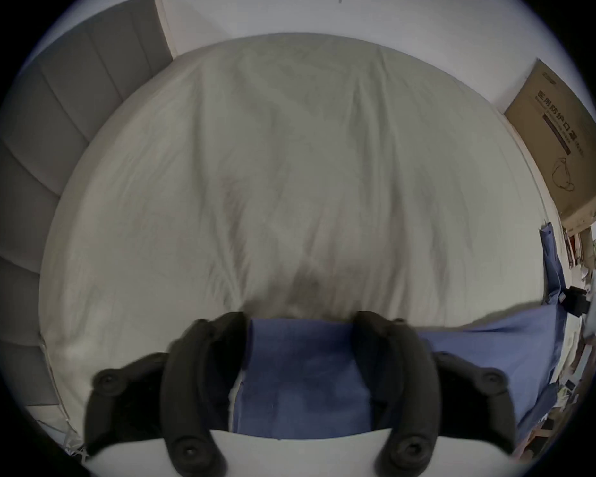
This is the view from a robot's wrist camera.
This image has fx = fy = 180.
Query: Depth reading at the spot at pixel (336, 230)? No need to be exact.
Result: 10 centimeters.
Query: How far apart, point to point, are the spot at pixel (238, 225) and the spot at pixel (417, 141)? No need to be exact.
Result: Straight line: 17 centimeters.
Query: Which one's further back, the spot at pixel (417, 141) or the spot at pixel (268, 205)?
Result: The more distant is the spot at pixel (417, 141).
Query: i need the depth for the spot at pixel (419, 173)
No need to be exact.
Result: The spot at pixel (419, 173) sits about 12 centimeters away.
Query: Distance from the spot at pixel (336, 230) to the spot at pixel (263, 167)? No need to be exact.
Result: Best guess: 7 centimeters.
